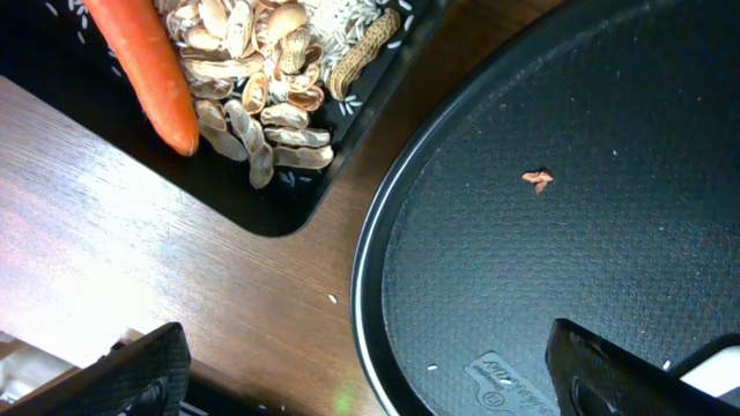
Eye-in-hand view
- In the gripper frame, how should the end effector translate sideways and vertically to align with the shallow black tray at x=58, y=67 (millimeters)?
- Left by 161 millimeters, up by 53 millimeters
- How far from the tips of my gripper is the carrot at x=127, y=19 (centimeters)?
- 17.5 centimeters
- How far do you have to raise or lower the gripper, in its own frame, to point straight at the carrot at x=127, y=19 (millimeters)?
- Up by 75 millimeters
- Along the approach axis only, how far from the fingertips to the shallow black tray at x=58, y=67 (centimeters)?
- 13.2 centimeters
